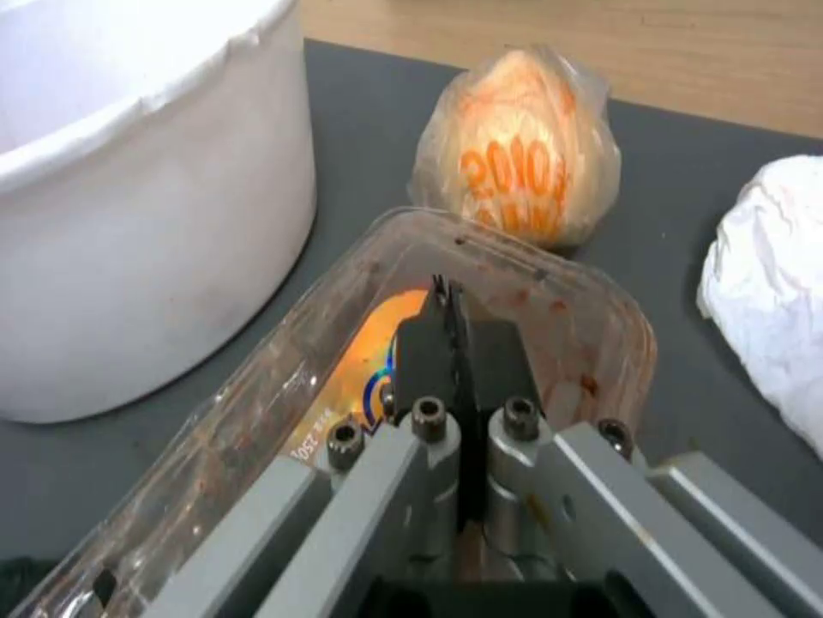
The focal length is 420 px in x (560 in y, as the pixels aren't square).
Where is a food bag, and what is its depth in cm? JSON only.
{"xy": [519, 155], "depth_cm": 16.3}
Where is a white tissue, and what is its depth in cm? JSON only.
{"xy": [761, 281], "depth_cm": 15.6}
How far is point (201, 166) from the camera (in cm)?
14.6
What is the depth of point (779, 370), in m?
0.143
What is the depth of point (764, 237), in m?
0.161
